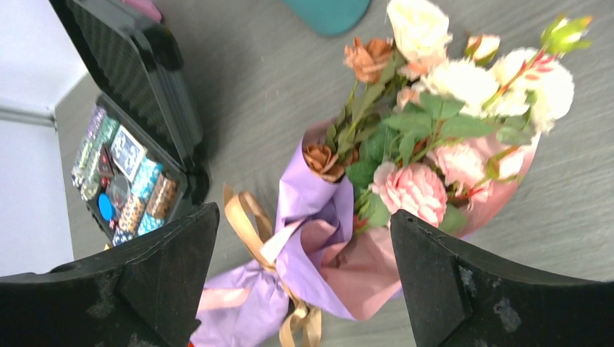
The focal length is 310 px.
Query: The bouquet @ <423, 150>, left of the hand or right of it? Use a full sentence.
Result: With respect to the fingers, the bouquet @ <423, 150> is located on the right.
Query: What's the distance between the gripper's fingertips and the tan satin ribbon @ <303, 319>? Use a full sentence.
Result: The Euclidean distance from the gripper fingertips to the tan satin ribbon @ <303, 319> is 27.6 cm.
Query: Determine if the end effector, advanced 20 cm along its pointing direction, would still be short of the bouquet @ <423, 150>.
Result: no
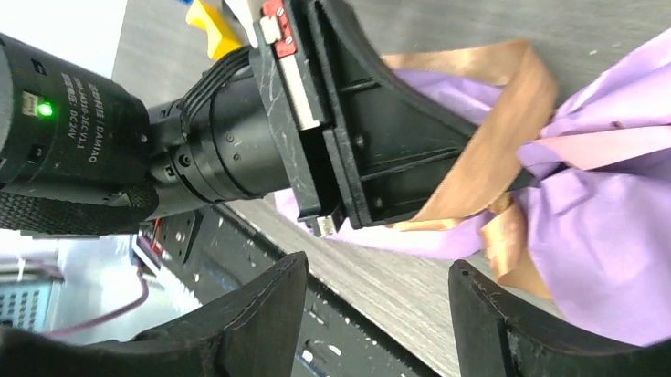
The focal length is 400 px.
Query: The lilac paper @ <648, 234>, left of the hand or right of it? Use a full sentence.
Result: With respect to the fingers, the lilac paper @ <648, 234> is located on the right.
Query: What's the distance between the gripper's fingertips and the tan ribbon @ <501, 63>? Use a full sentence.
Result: The Euclidean distance from the gripper fingertips to the tan ribbon @ <501, 63> is 17.4 cm.
